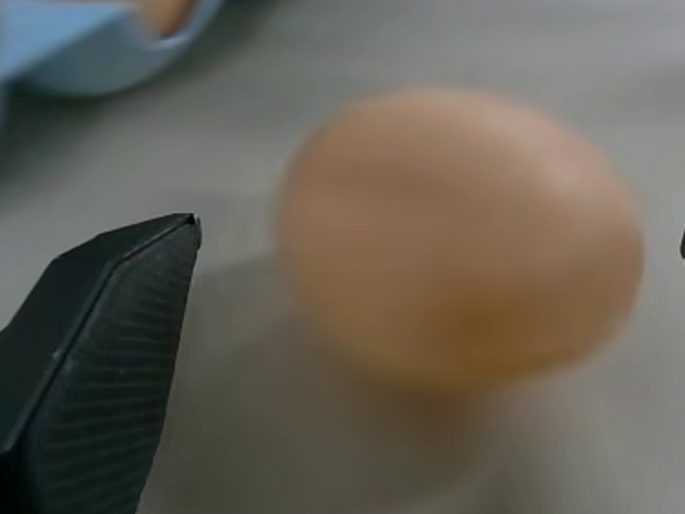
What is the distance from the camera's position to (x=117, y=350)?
0.074m

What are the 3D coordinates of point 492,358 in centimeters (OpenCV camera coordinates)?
(2.0, 1.3, 9.4)

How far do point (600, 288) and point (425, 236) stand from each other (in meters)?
0.025

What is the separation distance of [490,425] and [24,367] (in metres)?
0.063

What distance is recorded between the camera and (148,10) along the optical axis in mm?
120

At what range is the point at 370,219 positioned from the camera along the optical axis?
0.094 m

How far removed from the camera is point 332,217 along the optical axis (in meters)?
0.097

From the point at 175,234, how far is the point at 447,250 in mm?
34

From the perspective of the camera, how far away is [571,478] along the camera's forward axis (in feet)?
0.323

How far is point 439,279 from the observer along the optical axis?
9.1cm

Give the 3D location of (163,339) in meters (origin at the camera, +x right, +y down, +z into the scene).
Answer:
(-0.021, 0.010, 0.087)

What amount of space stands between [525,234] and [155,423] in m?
0.049

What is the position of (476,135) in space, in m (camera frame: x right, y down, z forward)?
(0.018, -0.017, 0.097)

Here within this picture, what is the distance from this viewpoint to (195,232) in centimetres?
9.5

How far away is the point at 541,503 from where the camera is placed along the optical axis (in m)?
0.097

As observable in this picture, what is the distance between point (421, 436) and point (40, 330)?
0.178 feet

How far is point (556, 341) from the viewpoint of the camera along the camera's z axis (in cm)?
9.4

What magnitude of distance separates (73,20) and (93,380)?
0.065 m
